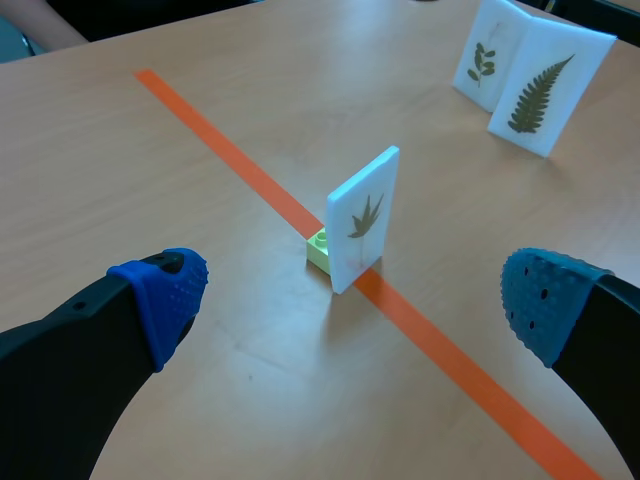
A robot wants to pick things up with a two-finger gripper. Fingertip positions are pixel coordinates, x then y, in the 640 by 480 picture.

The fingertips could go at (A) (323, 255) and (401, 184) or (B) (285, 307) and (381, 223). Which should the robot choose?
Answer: A

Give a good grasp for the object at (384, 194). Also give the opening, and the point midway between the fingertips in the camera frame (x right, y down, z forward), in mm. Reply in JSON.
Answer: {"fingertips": [[306, 258], [408, 180]], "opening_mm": 89, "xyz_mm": [22, -19, 226]}

